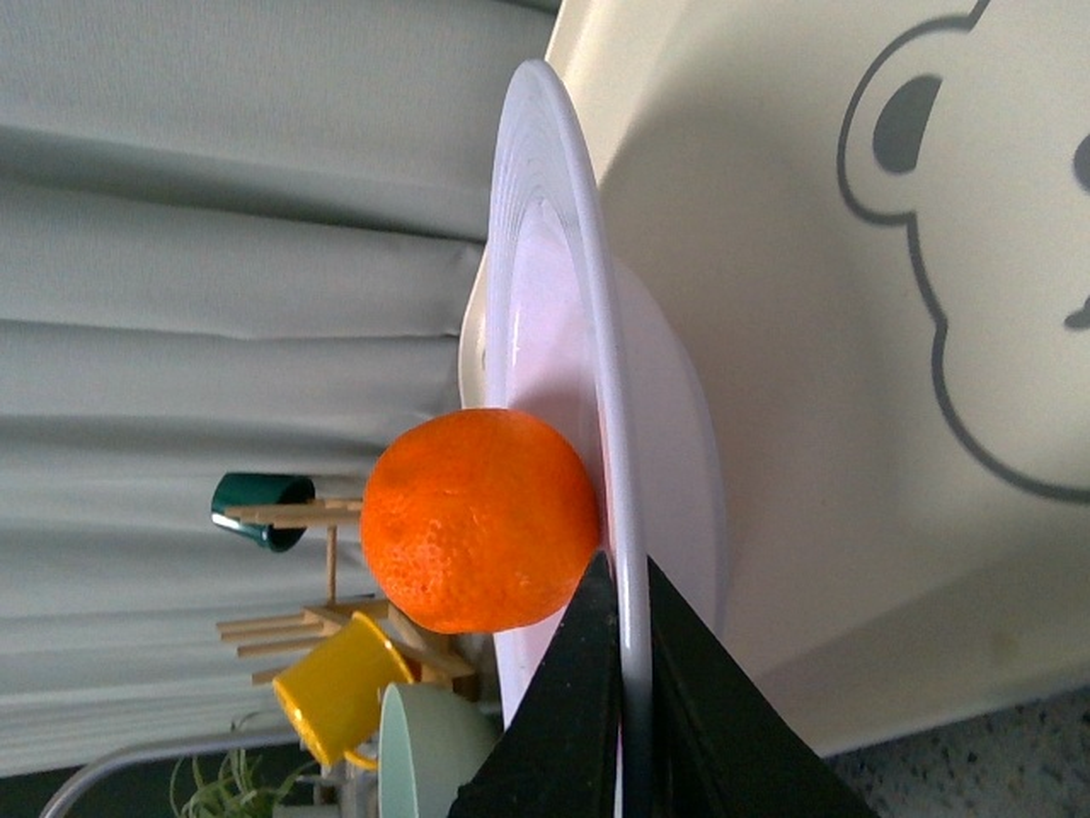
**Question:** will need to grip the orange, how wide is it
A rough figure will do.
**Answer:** 0.06 m

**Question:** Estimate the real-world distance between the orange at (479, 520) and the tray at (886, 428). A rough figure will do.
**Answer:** 0.08 m

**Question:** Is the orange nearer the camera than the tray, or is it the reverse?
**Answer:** the tray

